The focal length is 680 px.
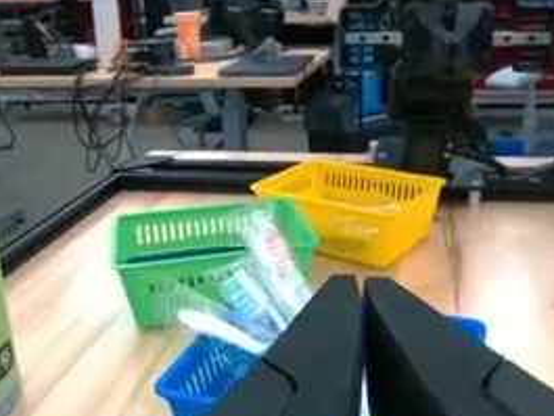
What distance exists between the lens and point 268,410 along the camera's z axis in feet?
0.212

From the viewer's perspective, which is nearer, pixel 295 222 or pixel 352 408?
pixel 352 408

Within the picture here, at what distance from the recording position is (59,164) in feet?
13.707

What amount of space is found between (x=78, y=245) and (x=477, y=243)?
15.10 inches

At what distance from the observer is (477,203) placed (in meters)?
0.727

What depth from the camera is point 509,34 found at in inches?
22.43

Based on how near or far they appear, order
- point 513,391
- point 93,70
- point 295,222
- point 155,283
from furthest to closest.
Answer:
point 93,70 > point 295,222 > point 155,283 > point 513,391

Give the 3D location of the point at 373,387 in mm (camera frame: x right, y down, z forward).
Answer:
(13, 25, 93)

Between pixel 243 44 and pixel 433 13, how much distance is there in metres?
2.320

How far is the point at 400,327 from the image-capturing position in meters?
0.085

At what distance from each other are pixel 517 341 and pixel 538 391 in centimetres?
43.1

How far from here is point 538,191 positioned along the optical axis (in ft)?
2.393

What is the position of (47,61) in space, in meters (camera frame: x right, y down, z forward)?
(-0.822, -0.525, 2.438)

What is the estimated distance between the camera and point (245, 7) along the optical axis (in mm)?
2812

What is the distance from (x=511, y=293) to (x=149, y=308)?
11.03 inches

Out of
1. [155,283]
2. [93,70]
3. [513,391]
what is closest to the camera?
[513,391]

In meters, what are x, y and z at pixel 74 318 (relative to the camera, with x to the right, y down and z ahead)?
(-0.156, 0.085, 0.528)

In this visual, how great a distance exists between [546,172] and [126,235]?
45.4 cm

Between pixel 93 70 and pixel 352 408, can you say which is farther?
pixel 93 70

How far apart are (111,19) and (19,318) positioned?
7.043 feet

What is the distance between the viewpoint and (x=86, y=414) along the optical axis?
412 millimetres

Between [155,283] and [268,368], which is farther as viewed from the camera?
[155,283]

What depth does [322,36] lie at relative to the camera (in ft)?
12.266
